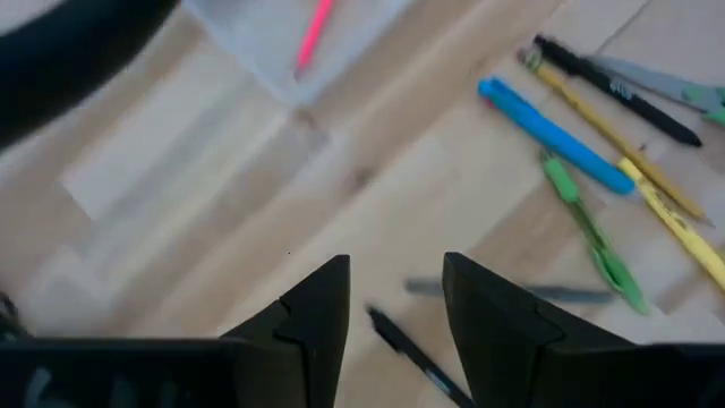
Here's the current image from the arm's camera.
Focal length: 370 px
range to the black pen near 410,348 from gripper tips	7.4 inches
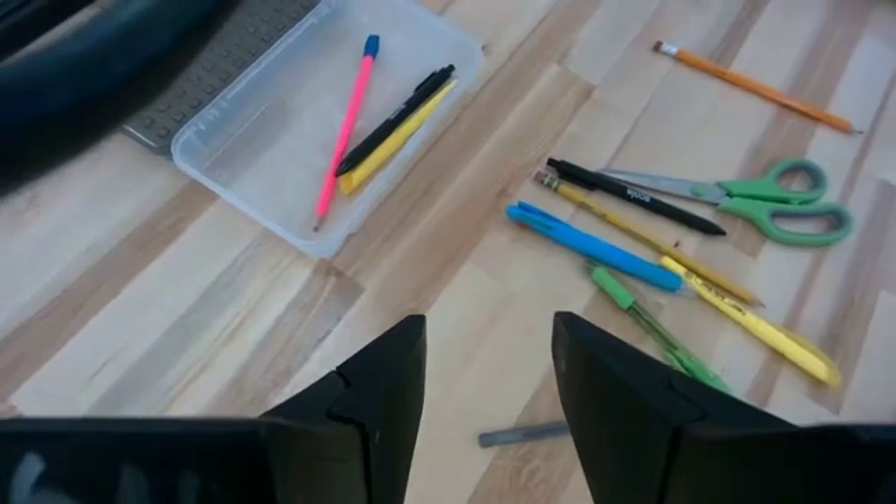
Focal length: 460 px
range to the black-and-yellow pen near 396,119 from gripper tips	10.9 inches
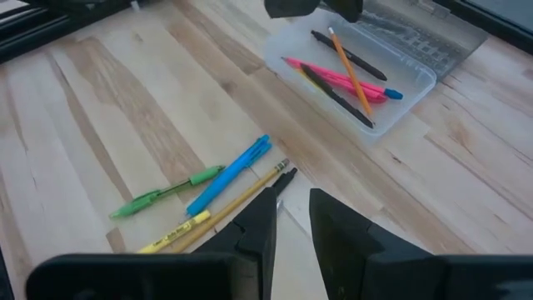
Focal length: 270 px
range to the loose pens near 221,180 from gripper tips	8.6 inches
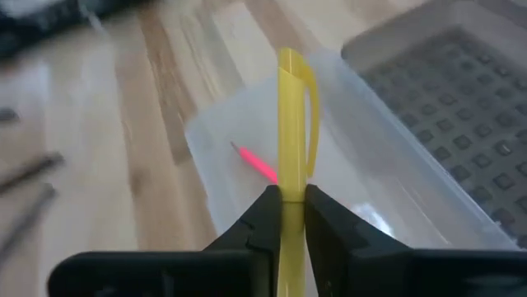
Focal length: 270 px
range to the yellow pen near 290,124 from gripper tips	1.1 inches
